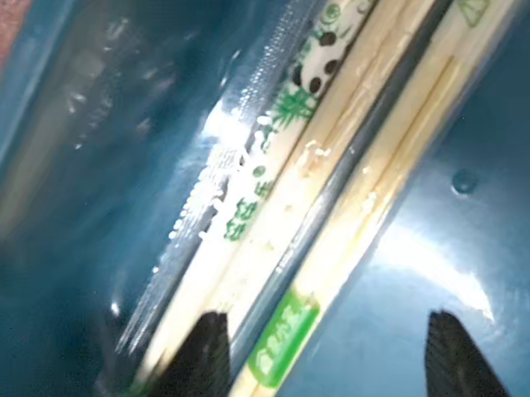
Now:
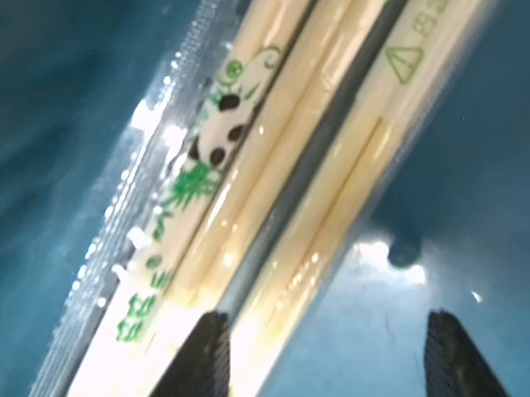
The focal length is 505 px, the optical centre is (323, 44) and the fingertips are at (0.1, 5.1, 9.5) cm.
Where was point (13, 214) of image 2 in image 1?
[150, 124]
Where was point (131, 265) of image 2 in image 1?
[241, 173]
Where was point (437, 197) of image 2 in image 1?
[494, 136]
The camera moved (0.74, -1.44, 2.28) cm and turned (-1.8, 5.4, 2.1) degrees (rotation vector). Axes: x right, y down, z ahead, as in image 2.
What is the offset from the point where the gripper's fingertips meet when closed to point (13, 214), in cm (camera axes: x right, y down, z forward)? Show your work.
Same point in image 1: (150, 124)
Lens distortion: small
Without the rotation = (150, 124) rotated by (1.8, -5.4, -2.1) degrees = (99, 118)
Shift in y = 118 - 214 = -96 px
Pixels from centre = 118 - 44 = 74 px
Depth = (focal length × move down - pixels from centre × move ahead) / shift = (505 × (-1.44) - 74 × 2.28) / (-96) = (-727.2 - 168.72) / (-96) = -895.92 / (-96) = 9.3 cm
Right of the camera ≈ -5.7 cm
Down from the camera ≈ 2.9 cm
From the fingertips = (right, down, depth) - fingertips = (-5.7, 2.9, 9.3) - (0.1, 5.1, 9.5) = (-5.8, -2.2, -0.2) cm
If I closed now, would that point be between the fingertips? no
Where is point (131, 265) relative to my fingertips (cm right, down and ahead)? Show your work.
Same point in image 1: (241, 173)
Lens distortion: small
Without the rotation = (241, 173) rotated by (1.8, -5.4, -2.1) degrees = (197, 162)
Shift in y = 162 - 265 = -103 px
Pixels from centre = 162 - 44 = 118 px
Depth = (focal length × move down - pixels from centre × move ahead) / shift = (505 × (-1.44) - 118 × 2.28) / (-103) = (-727.2 - 269.04) / (-103) = -996.24 / (-103) = 9.7 cm
Right of the camera ≈ -3.7 cm
Down from the camera ≈ 3.9 cm
From the fingertips = (right, down, depth) - fingertips = (-3.7, 3.9, 9.7) - (0.1, 5.1, 9.5) = (-3.8, -1.2, 0.2) cm
If I closed now, would that point be between the fingertips? maybe
